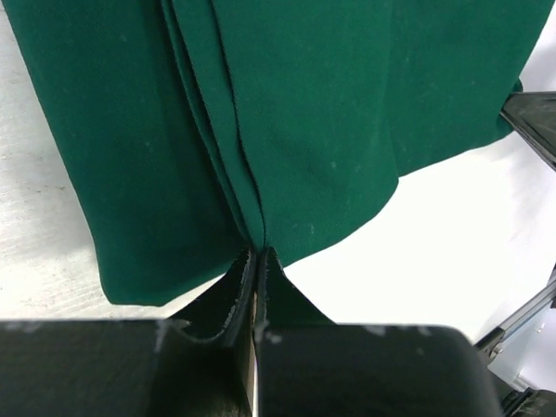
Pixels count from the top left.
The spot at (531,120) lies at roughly 9.4 inches from the camera.
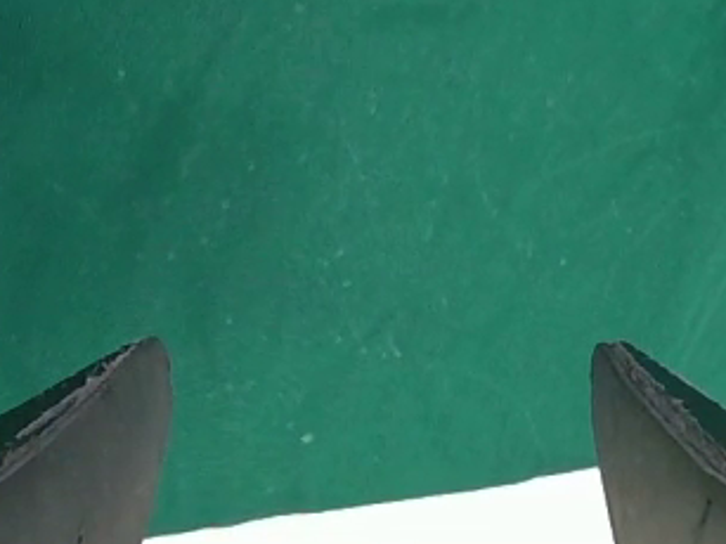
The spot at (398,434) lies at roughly 11.8 inches from the camera.
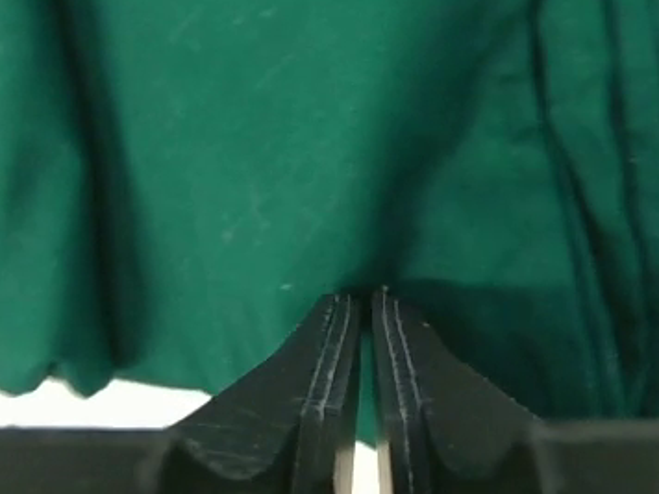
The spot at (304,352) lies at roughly 4.2 inches from the camera.
